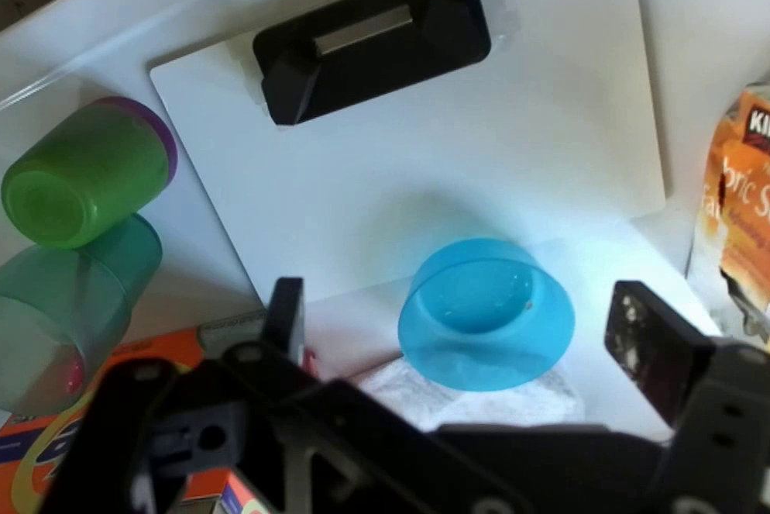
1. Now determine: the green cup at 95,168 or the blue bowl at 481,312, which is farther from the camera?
The blue bowl lies farther out.
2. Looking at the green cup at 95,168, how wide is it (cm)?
It measures about 6.6 cm.
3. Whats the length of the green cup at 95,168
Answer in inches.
It's about 4.6 in long.
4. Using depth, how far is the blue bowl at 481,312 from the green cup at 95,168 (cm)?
Close to 28.9 cm.
